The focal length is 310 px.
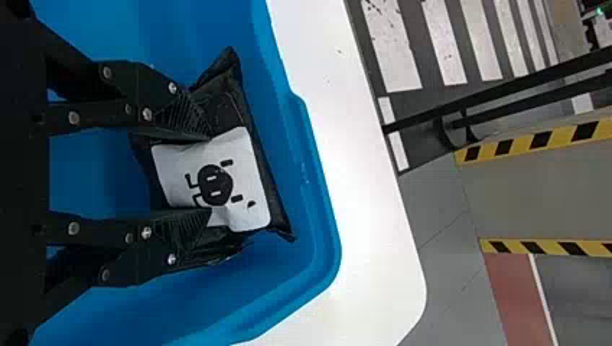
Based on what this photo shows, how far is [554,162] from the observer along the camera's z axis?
68.00 inches

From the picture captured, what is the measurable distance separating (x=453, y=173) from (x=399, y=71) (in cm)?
78.2

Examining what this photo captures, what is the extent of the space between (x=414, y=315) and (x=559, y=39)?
6.427 m

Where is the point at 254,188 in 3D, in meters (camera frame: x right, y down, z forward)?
(-0.031, 0.009, 0.178)

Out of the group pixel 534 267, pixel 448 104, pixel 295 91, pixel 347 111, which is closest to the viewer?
pixel 295 91

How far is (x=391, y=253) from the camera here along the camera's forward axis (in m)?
0.351

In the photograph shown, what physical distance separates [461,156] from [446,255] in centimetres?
68.8

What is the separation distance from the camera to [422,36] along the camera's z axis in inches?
84.36

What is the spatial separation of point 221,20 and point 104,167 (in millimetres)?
122

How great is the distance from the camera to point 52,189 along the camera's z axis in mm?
173

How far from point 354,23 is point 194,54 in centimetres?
163.2

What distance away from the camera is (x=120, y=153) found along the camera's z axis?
0.199 metres

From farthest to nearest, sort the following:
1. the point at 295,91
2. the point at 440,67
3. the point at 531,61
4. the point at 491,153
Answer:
1. the point at 531,61
2. the point at 440,67
3. the point at 491,153
4. the point at 295,91

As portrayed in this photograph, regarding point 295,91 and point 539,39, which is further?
point 539,39

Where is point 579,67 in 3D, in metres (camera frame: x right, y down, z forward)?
(0.848, -0.331, 0.979)

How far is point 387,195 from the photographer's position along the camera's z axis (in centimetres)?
36.1

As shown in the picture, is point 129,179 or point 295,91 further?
point 295,91

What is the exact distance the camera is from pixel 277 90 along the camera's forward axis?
0.197 meters

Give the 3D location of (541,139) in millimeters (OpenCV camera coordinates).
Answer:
(1310, -185, 1756)

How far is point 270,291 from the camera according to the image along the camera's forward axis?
172 mm

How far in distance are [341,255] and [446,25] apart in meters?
2.752

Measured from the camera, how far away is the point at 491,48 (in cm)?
302.6

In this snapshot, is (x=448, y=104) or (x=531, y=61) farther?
(x=531, y=61)
